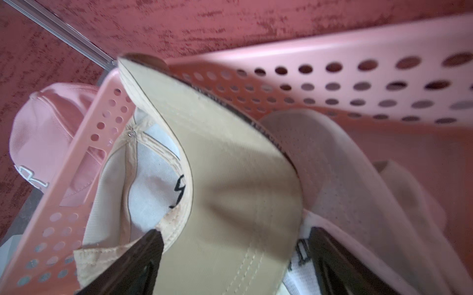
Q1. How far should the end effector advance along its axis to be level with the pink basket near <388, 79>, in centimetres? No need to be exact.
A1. Still 3 cm.

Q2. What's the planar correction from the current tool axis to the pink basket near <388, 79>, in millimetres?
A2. The gripper should go 79 mm to the right and 78 mm up.

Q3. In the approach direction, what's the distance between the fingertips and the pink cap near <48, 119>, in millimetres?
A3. Roughly 157 mm.

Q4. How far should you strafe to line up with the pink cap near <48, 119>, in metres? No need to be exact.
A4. Estimate: 0.26 m to the left.

